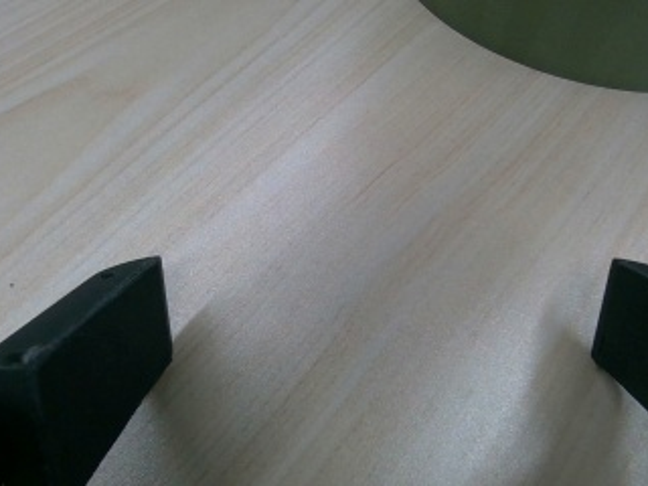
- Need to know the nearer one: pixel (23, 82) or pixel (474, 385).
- pixel (474, 385)
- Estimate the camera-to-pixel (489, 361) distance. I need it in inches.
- approximately 3.8 inches
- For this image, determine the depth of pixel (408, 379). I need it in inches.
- approximately 3.8 inches
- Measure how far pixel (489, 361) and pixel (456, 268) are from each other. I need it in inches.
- approximately 0.9 inches
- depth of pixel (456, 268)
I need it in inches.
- approximately 4.2 inches
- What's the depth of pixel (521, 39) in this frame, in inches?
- approximately 5.1 inches
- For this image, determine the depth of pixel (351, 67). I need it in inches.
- approximately 5.5 inches
